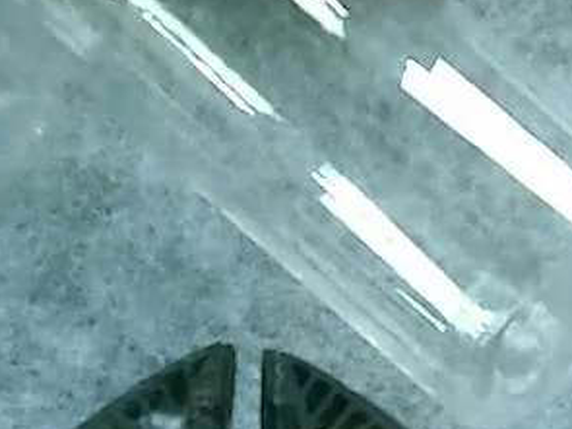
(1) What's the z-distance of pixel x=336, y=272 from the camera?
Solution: 135 mm
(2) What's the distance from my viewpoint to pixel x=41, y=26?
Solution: 135 mm
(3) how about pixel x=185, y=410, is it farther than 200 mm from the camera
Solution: no
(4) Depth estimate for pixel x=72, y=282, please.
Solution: 131 mm
